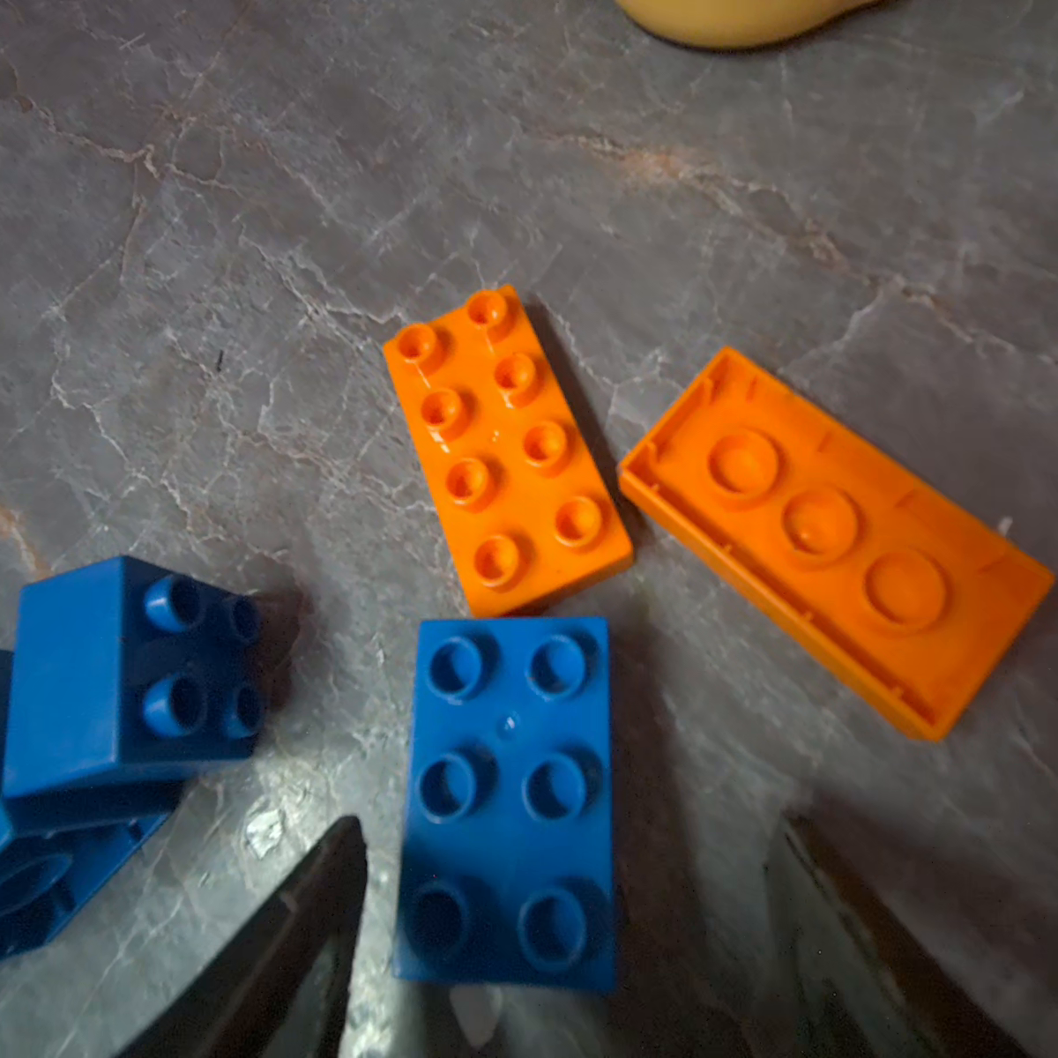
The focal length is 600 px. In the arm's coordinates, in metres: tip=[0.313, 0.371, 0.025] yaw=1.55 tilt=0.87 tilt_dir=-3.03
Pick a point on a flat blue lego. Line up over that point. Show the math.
Flat blue lego: pixel (513, 796)
Spot straight below the gripper: (550, 852)
Gap right in the picture: about -0.004 m
Gap up in the picture: about 0.008 m
Picture right, in the arm's axes = (cos(yaw), sin(yaw)) = (cos(1.55), sin(1.55)) = (0.021, 1.000)
Picture up, in the arm's axes = (-sin(yaw), cos(yaw)) = (-1.000, 0.021)
Move = gap right * picture right + gap up * picture up = -0.004 * (0.021, 1.000) + 0.008 * (-1.000, 0.021) = (-0.008, -0.004) m
Target = tip + move = (0.313, 0.371) + (-0.008, -0.004) = (0.305, 0.367) m
Distance to move = sqrt((-0.008)^2 + (-0.004)^2) = 0.009 m
Lined up to begin with (within 0.02 m)? 0.009 < 0.02, so yes
